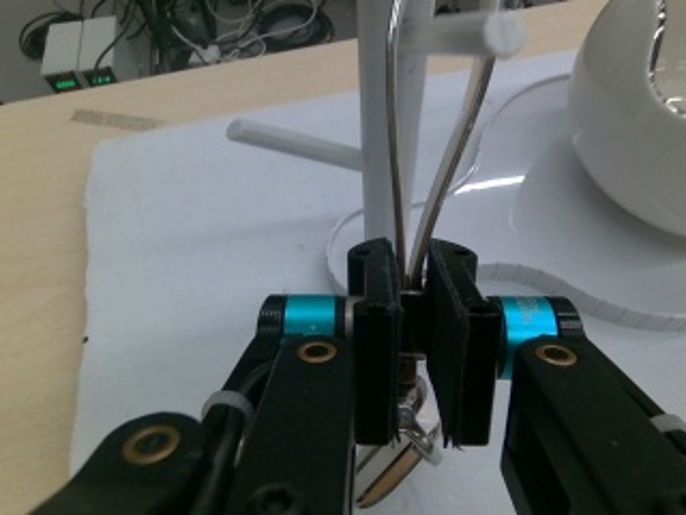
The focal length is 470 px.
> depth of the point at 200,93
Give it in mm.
About 334 mm
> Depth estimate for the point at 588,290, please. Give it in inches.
About 8.4 in
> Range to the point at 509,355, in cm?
About 8.2 cm
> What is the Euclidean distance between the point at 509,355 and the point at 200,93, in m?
About 0.313 m
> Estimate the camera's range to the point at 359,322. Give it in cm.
About 8.0 cm
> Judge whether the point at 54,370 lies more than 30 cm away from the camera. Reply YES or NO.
NO
